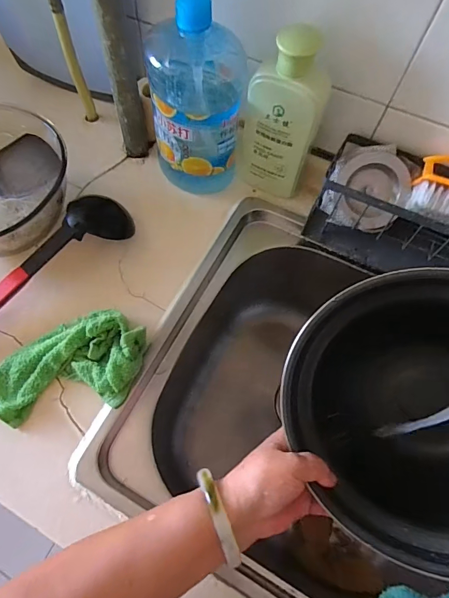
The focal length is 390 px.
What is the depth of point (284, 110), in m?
0.439
